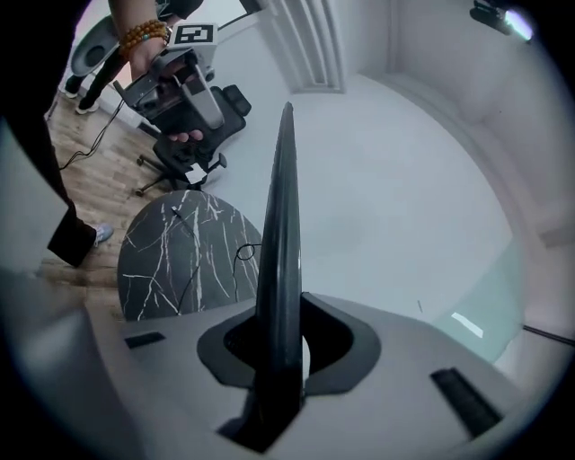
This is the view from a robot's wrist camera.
[request] How far back from the lens is point (335, 163), in millimeters? Number only.
[reply] 891
[request] Could you estimate how far point (230, 201) is from the camera, in millimeters? Number only.
[reply] 1155
[request] point (197, 227) further from lens than point (340, 277)
[reply] no
